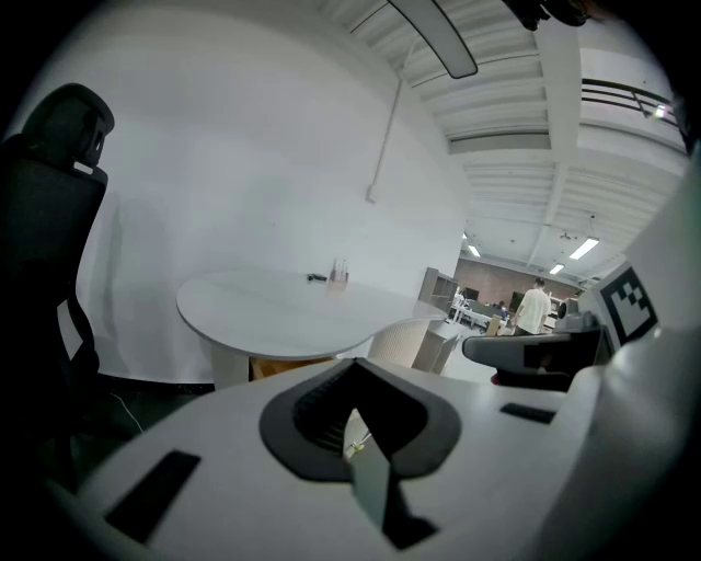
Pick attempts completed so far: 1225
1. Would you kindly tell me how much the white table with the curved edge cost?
I'm sorry, but the photo can't show how much the table cost.
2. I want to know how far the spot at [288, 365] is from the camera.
About 46.1 cm.
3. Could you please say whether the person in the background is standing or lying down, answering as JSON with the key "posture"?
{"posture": "standing"}
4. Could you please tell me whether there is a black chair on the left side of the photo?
Yes, there is a black chair on the left side.
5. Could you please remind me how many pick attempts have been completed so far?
1225 pick attempts
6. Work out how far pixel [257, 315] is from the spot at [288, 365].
About 25.8 cm.
